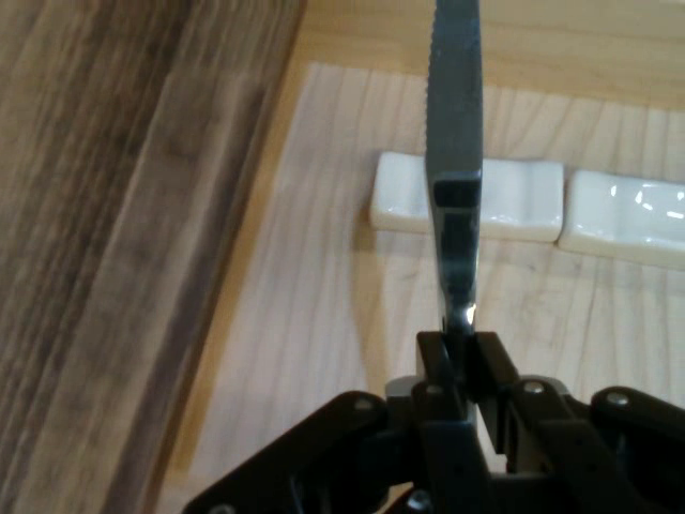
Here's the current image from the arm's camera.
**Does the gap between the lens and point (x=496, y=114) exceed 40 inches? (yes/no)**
No.

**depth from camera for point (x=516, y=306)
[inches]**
14.2

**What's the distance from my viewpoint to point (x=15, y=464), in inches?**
9.9

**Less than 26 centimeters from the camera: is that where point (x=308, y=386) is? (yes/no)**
No.

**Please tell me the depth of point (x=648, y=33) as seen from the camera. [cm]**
33.9

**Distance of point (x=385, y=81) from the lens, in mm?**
412

